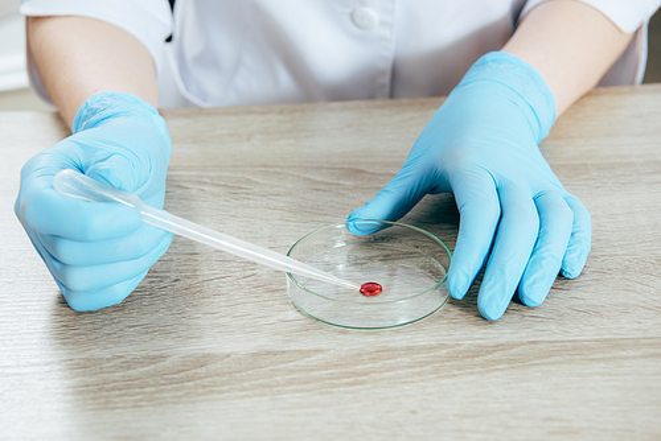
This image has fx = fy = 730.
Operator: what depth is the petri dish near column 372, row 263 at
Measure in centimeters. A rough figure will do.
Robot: 41 centimeters.
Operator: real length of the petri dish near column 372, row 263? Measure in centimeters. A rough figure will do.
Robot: 9 centimeters.
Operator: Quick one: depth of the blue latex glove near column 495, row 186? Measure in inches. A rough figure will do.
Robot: 16 inches.
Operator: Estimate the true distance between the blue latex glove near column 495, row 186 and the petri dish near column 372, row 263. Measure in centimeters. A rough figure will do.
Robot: 8 centimeters.
